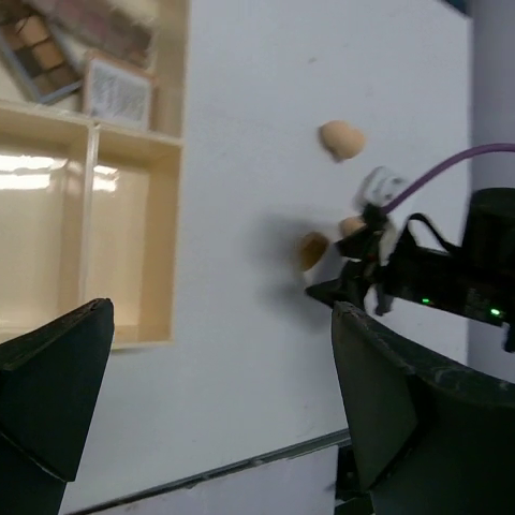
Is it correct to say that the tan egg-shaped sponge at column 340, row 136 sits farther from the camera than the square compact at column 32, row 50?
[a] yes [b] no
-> [a]
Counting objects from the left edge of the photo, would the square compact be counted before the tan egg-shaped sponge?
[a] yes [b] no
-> [a]
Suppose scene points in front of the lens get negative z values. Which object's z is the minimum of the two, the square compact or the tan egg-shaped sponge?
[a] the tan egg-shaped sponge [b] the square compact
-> [a]
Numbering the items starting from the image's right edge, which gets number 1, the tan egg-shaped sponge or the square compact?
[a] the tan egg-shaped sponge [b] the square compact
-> [a]
